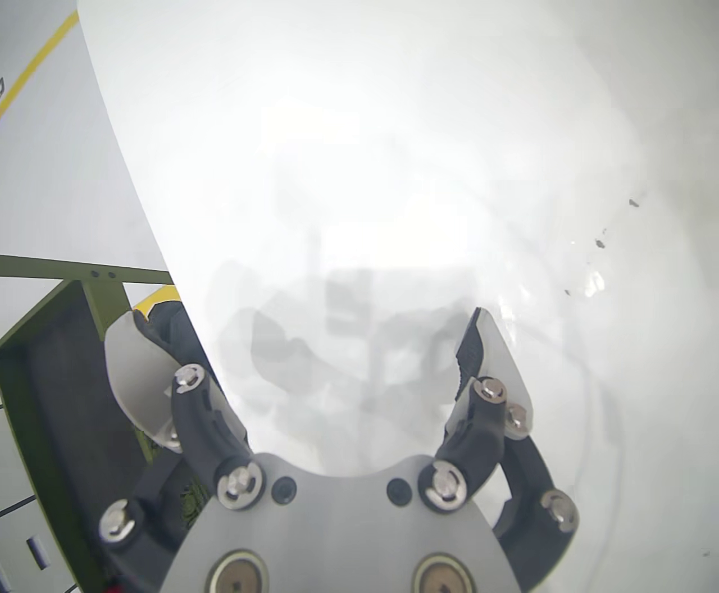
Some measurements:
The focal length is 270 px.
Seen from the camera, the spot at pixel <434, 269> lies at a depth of 13 cm.
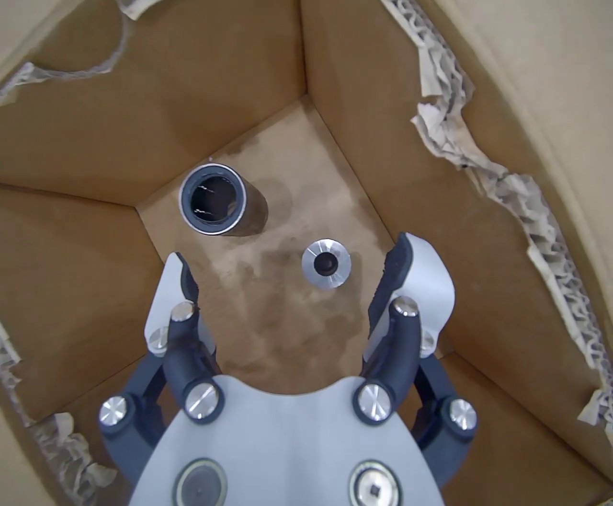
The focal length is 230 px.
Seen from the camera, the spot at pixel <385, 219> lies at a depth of 20 cm.
